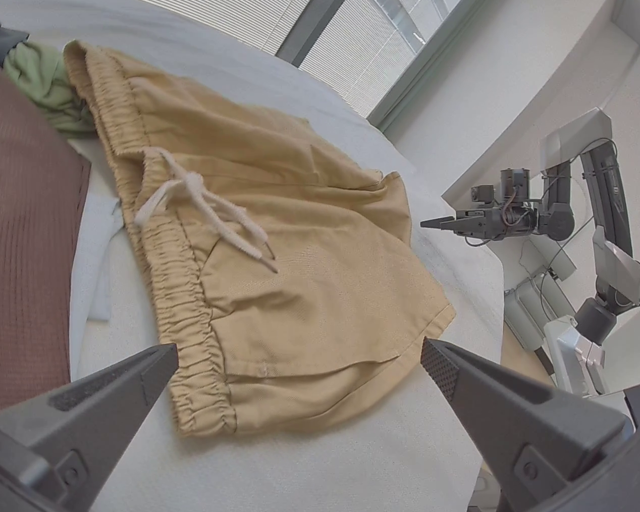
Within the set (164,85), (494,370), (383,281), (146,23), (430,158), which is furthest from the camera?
(430,158)

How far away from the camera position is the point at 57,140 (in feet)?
0.378

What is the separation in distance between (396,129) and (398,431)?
7.426 feet

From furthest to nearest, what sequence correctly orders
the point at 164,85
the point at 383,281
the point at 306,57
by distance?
1. the point at 306,57
2. the point at 383,281
3. the point at 164,85

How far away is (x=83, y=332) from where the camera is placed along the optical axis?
0.312 feet

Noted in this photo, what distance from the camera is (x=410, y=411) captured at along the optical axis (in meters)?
0.208

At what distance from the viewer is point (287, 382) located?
14.5 cm

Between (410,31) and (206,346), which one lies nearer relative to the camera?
(206,346)

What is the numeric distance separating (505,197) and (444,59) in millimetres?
2010

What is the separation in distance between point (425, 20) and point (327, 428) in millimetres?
2328

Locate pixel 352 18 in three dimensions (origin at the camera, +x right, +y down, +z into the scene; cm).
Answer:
(22.9, -137.6, 115.1)

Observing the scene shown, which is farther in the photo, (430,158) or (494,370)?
(430,158)

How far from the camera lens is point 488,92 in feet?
5.090

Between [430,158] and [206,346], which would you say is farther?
[430,158]

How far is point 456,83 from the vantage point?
5.414ft

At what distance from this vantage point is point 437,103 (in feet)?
5.848

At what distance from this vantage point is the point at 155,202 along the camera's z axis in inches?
5.56

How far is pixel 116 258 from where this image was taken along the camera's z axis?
5.13 inches

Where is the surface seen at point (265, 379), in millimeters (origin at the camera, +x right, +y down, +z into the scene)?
(-29, 69, 138)

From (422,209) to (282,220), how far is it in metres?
0.515

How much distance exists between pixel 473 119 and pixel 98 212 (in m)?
2.274

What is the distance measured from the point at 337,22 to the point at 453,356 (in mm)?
1716

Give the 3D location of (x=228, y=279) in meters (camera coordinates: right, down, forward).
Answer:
(-0.058, 0.016, 0.162)
